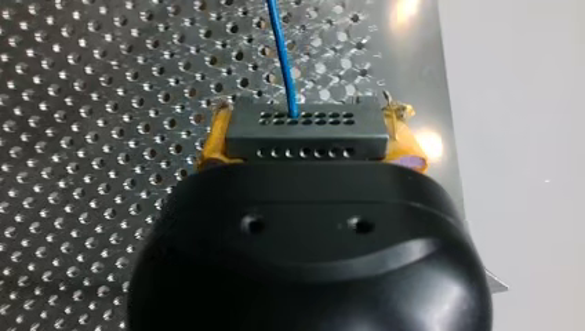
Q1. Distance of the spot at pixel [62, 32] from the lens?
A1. about 0.309 m

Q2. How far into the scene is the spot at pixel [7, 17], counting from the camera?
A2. about 0.307 m

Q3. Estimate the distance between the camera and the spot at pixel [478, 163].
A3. about 0.333 m

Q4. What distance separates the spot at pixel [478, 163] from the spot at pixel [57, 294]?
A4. about 0.352 m

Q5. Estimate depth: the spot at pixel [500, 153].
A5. about 0.332 m

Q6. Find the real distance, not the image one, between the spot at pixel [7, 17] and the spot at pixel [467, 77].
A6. about 0.351 m

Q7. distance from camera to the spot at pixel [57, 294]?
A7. about 0.330 m

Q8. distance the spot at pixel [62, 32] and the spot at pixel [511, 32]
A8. about 0.340 m

